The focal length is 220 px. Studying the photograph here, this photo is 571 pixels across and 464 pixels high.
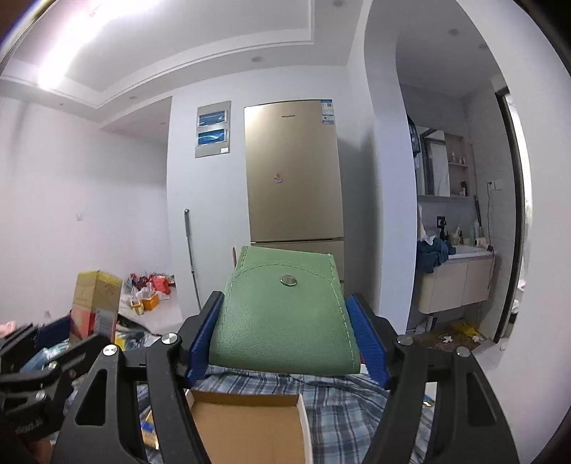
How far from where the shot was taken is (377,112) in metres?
1.136

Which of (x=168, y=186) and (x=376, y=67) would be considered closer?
(x=376, y=67)

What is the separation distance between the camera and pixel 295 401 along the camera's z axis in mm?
364

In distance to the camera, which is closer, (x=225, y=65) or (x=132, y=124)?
(x=225, y=65)

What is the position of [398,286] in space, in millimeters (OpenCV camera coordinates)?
(732, 309, 1257)

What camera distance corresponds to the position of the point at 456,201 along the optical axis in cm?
150.4

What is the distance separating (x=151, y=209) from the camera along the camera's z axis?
3051 mm

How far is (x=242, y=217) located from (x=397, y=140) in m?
1.297

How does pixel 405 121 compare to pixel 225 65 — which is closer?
pixel 405 121

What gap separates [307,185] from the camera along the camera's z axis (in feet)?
3.866

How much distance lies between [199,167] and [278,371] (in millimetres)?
1943

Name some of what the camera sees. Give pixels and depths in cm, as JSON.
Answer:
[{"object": "green leather pouch", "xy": [286, 311], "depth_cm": 11.0}]

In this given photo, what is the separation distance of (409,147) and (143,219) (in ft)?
11.336

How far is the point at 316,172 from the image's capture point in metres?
1.164

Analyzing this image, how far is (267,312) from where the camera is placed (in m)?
0.107

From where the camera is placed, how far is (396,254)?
1.233m

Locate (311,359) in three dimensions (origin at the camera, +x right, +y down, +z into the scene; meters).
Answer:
(0.012, 0.054, 0.086)

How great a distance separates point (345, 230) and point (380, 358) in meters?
1.680
